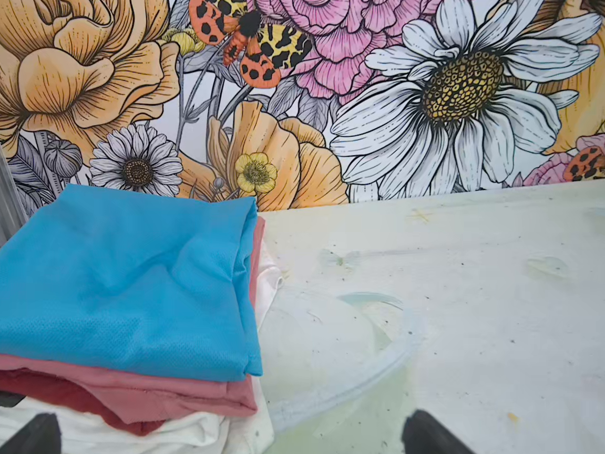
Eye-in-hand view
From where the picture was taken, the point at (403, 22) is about 46.6 cm away.
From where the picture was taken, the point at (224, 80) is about 44.2 cm away.
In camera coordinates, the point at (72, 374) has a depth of 19.2 cm.
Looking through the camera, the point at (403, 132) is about 52.5 cm away.
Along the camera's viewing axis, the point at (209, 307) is 21.6 cm out.
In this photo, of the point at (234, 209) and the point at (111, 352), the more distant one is the point at (234, 209).
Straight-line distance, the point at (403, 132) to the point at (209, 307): 40.1 cm.
